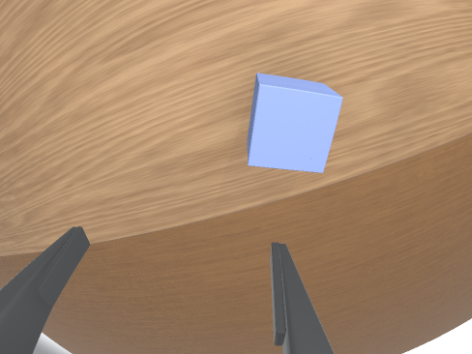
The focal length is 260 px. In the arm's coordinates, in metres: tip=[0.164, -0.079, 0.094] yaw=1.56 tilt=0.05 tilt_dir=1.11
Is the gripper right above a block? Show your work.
Block: at (291, 123)
Where the gripper would land: (199, 153)
Gap right in the picture ~ 0.047 m
Gap up in the picture ~ 0.030 m
Picture right, in the arm's axes = (cos(yaw), sin(yaw)) = (cos(1.56), sin(1.56)) = (0.011, 1.000)
Picture up, in the arm's axes = (-sin(yaw), cos(yaw)) = (-1.000, 0.011)
Move = gap right * picture right + gap up * picture up = 0.047 * (0.011, 1.000) + 0.030 * (-1.000, 0.011) = (-0.029, 0.047) m
New position = tip + move = (0.164, -0.079) + (-0.029, 0.047) = (0.135, -0.032) m
Distance to move = sqrt((-0.029)**2 + 0.047**2) = 0.055 m
Lined up (within 0.02 m)? 0.055 >= 0.02, so no
